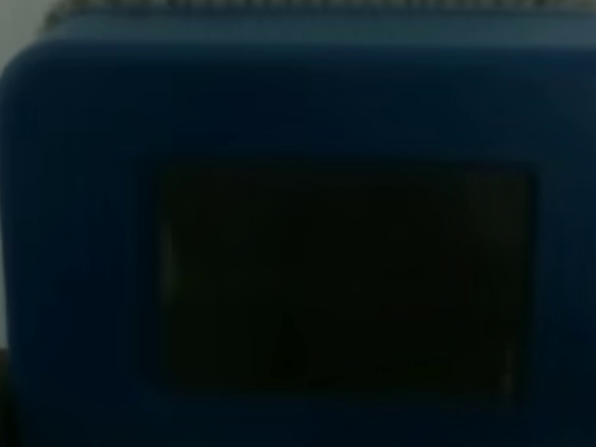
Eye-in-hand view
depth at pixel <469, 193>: 10.3 cm
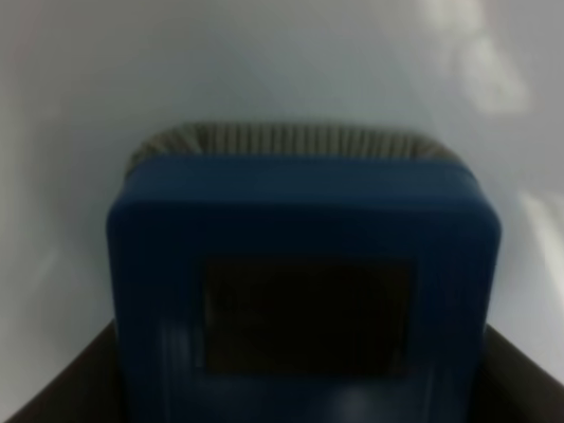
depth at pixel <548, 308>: 12.7 cm
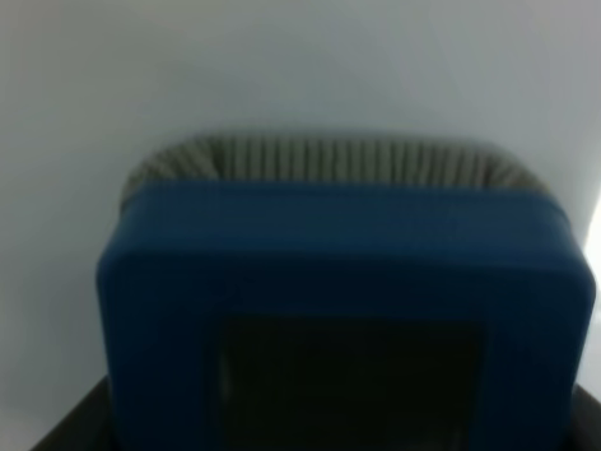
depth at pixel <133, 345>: 9.3 cm
